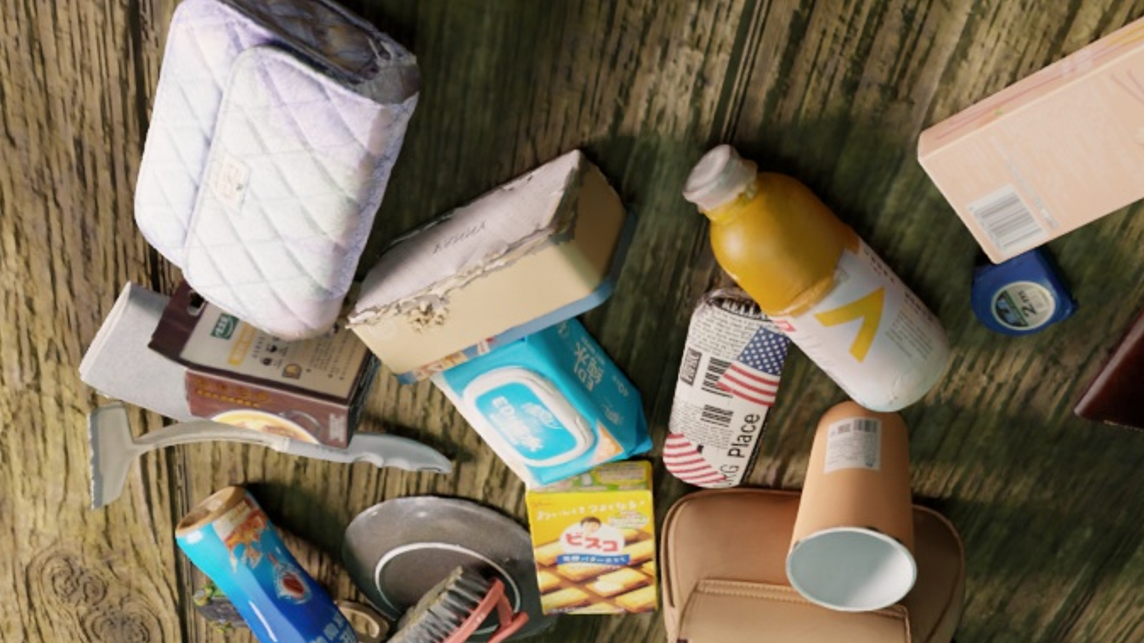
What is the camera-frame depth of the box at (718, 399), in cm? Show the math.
Edge pixels: (745, 293), (695, 486)
True size parallel to the image plane ≈ 12.7 cm
Size in the image = √((745 - 695)² + (486 - 293)²) = 199 px
Focal length ≈ 1560 px
Depth = focal length · true size / size in the image = 1560 · 12.7 / 199 = 99.6 cm
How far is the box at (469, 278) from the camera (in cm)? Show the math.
Edge pixels: (361, 340), (626, 206)
True size parallel to the image plane ≈ 17.3 cm
Size in the image = √((626 - 361)² + (340 - 206)²) = 297 px
Depth = focal length · true size / size in the image = 1560 · 17.3 / 297 = 90.9 cm
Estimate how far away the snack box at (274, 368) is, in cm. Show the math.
Edge pixels: (150, 338), (362, 400)
True size parallel to the image plane ≈ 13.8 cm
Size in the image = √((362 - 150)² + (400 - 338)²) = 221 px
Depth = focal length · true size / size in the image = 1560 · 13.8 / 221 = 97.4 cm
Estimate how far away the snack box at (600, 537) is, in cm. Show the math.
Edge pixels: (605, 463), (604, 614)
True size parallel to the image plane ≈ 10.8 cm
Size in the image = √((605 - 604)² + (614 - 463)²) = 151 px
Depth = focal length · true size / size in the image = 1560 · 10.8 / 151 = 111.6 cm
